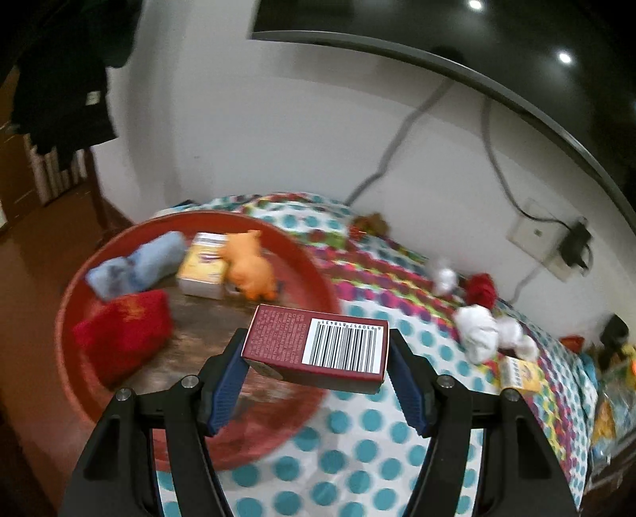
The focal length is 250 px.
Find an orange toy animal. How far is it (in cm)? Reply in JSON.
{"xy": [251, 271], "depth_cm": 24.8}
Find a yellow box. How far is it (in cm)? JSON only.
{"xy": [203, 271], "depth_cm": 25.8}
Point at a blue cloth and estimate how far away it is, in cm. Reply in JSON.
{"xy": [135, 265], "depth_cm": 24.1}
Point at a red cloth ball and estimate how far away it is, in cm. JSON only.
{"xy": [483, 288], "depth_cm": 31.5}
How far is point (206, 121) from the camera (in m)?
0.49
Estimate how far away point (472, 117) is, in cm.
26.2
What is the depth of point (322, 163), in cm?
43.4
